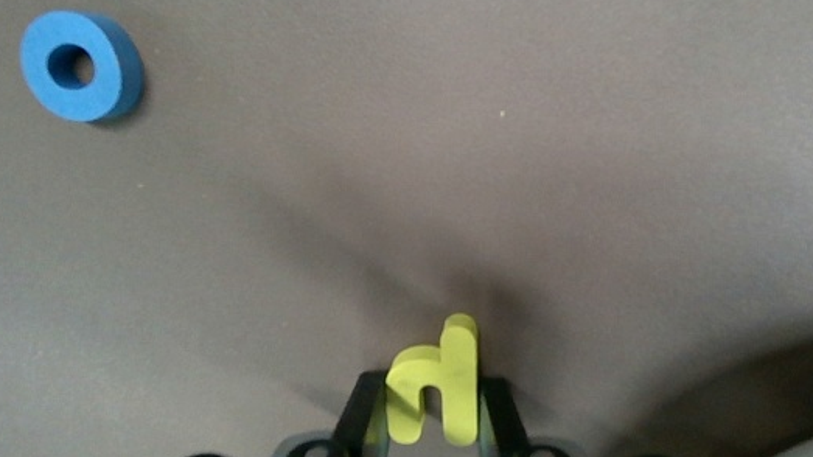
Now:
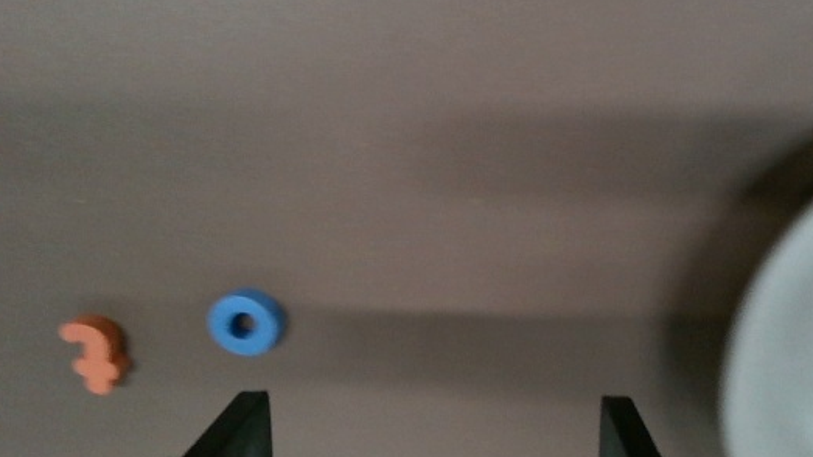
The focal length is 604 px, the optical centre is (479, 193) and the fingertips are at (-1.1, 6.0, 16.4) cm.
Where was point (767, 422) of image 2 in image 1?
out of view
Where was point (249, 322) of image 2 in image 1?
[87, 70]
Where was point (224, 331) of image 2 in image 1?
[43, 64]
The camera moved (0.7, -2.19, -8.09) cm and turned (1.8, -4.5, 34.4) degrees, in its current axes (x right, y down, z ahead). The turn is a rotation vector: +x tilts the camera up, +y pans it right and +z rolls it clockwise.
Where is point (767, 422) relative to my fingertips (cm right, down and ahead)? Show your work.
Match in image 1: out of view, so can't triangulate
Depth ≈ 22.7 cm
Right of the camera = (x - centre x) · depth / focal length = (767 - 479) · 22.7 / 604 = 10.8 cm
Down from the camera = (y - centre y) · depth / focal length = (422 - 193) · 22.7 / 604 = 8.6 cm
From the fingertips = (right, down, depth) - fingertips = (10.8, 8.6, 22.7) - (-1.1, 6.0, 16.4) = (11.9, 2.6, 6.3) cm
Between the fingers? no
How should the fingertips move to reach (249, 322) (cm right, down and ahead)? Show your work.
Match in image 1: (87, 70)
Lens distortion: small
With the camera's turn undone = (87, 70) rotated by (-1.8, 4.5, -34.4) degrees = (154, 311)
Parallax in x = 154 - 249 = -95 px
Pixels from centre = 154 - 479 = -325 px
Depth = (focal length · move right - pixels from centre · move ahead) / parallax = (604 · 0.7 - (-325) · (-8.09)) / (-95) = (422.8 - 2629.25) / (-95) = -2206.45 / (-95) = 23.2 cm
Right of the camera = (x - centre x) · depth / focal length = (249 - 479) · 23.2 / 604 = -8.8 cm
Down from the camera = (y - centre y) · depth / focal length = (322 - 193) · 23.2 / 604 = 5.0 cm
From the fingertips = (right, down, depth) - fingertips = (-8.8, 5.0, 23.2) - (-1.1, 6.0, 16.4) = (-7.7, -1.0, 6.8) cm
Between the fingers? no
